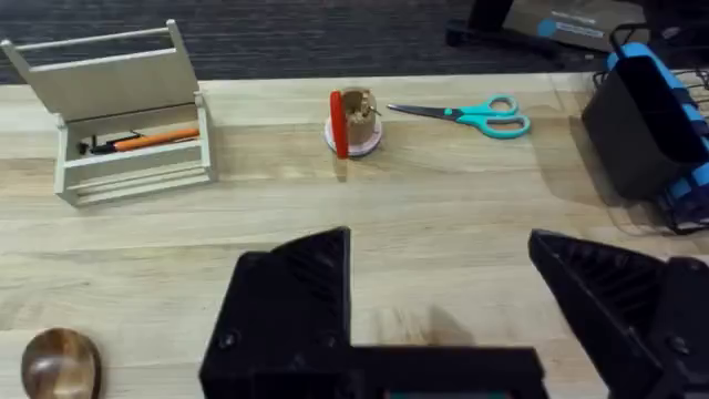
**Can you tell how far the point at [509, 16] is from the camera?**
About 1.827 m.

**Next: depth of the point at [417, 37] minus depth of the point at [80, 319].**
It's 1.424 m deeper.

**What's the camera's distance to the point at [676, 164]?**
It's roughly 0.429 m from the lens.

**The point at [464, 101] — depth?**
The depth is 0.617 m.

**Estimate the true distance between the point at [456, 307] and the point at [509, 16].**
Just about 1.763 m.

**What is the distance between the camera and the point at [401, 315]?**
Maybe 0.473 m.

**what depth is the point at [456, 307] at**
It's roughly 0.479 m from the lens.

